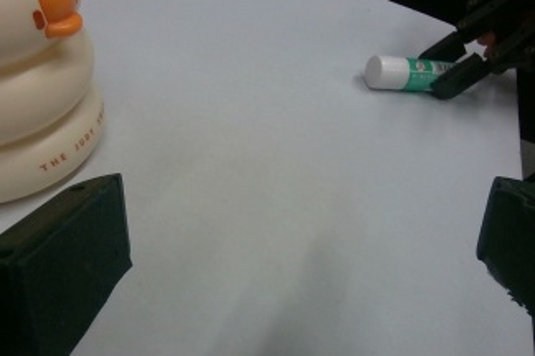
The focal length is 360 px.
Q1. I'm about to grab the green glue stick. How wide is it in centimetres?
A1. About 2.4 centimetres.

Q2. Any idea how far the green label located at 425,70 is from the green glue stick located at 397,73 in centimetres?
A2. About 2.6 centimetres.

Q3. How big is the green glue stick along its longest side in centimetres?
A3. About 5.8 centimetres.

